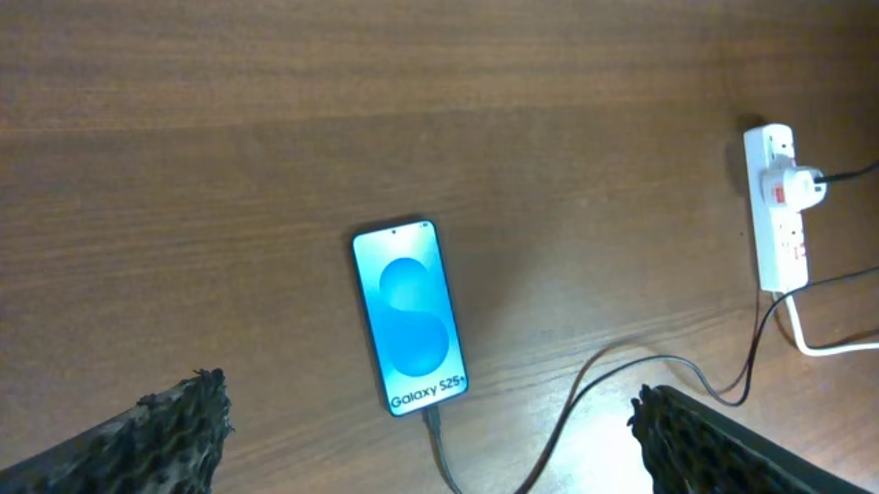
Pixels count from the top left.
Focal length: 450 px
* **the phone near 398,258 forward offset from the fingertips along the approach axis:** 26.3 cm
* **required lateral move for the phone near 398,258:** Left
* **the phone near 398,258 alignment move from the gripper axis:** Left 3.4 cm, down 10.2 cm
